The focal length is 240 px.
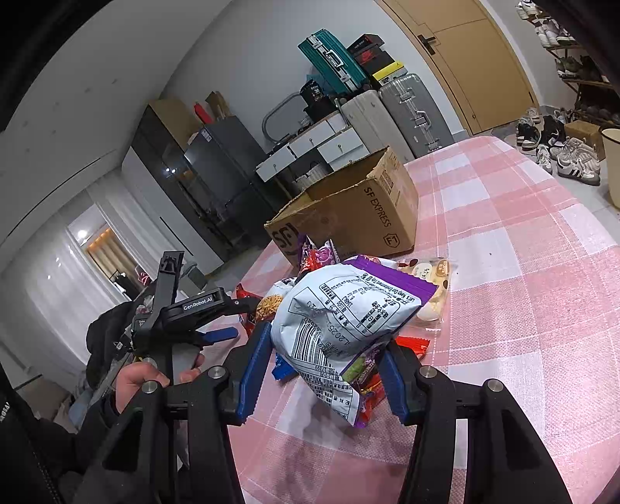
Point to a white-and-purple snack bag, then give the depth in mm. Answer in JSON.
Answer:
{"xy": [349, 310], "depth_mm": 95}

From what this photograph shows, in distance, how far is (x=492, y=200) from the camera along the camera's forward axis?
11.29 inches

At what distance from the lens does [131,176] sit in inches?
127.81

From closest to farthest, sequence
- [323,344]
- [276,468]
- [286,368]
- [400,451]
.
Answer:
[323,344] → [400,451] → [276,468] → [286,368]

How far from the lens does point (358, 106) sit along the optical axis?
1809mm

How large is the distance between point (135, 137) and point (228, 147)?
2457 millimetres

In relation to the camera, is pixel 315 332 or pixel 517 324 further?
pixel 517 324

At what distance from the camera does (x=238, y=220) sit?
3.291 metres

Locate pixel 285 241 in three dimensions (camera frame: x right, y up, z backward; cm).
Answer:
(-6.4, 5.1, -42.9)

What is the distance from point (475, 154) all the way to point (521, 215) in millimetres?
308

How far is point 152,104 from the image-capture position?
2.360m

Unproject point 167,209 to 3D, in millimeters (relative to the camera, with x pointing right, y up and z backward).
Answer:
(-2845, 1121, -3685)

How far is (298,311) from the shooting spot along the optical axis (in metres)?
0.108

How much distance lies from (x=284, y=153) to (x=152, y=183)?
116.47 inches

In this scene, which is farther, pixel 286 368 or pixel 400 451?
pixel 286 368

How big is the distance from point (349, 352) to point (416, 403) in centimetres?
3.9

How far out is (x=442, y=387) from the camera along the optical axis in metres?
0.066

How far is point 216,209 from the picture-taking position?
3.479m
